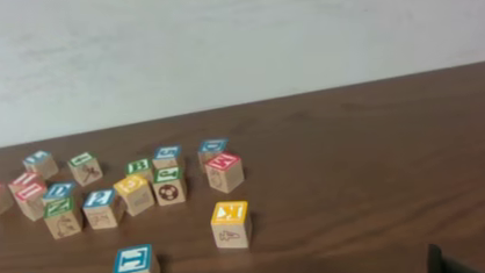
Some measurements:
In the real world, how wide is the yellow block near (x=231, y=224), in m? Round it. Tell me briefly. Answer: I'd estimate 0.03 m.
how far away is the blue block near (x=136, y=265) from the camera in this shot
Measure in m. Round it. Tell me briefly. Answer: 0.31 m, roughly.
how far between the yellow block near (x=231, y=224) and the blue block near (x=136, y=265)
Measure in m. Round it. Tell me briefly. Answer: My estimate is 0.09 m.
